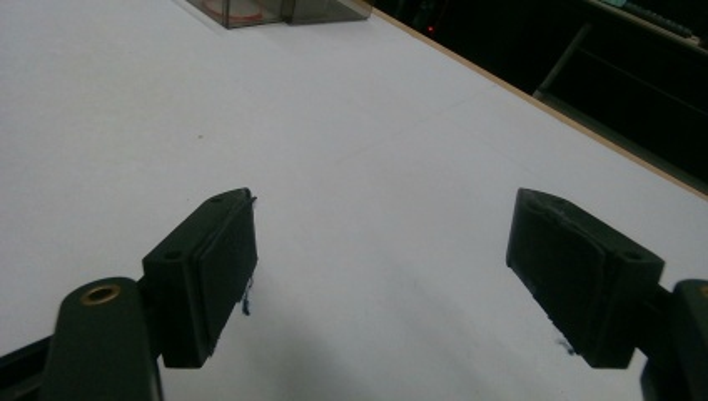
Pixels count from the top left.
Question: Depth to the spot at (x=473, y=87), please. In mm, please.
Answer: 374

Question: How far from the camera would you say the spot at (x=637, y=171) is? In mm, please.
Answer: 344

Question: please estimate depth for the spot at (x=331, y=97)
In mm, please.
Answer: 266

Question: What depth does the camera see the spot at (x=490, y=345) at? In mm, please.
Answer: 151

